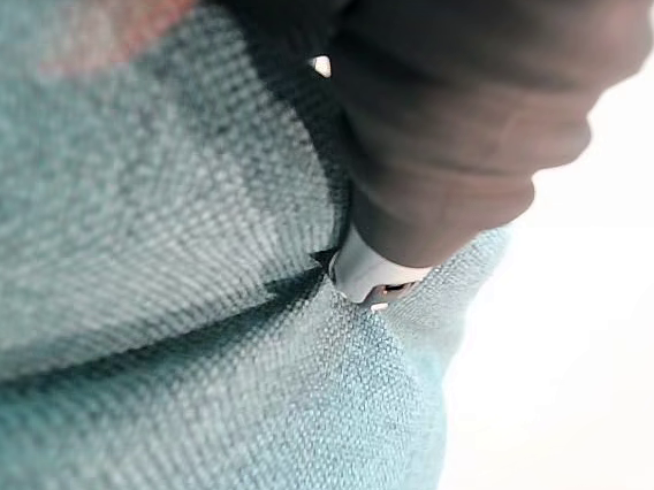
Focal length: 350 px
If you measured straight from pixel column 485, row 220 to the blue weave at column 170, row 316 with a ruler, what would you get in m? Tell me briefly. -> About 0.071 metres.
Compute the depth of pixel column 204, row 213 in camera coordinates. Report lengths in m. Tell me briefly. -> That's 0.070 metres.
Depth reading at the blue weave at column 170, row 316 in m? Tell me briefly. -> It's 0.077 metres away.
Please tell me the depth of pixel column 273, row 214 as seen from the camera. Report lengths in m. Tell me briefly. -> Close to 0.078 metres.
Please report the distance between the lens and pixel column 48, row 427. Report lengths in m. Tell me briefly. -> The camera is 0.062 metres from pixel column 48, row 427.
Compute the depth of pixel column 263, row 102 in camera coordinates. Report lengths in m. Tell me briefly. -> I'd say 0.070 metres.
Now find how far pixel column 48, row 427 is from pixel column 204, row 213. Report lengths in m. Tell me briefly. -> I'd say 0.047 metres.
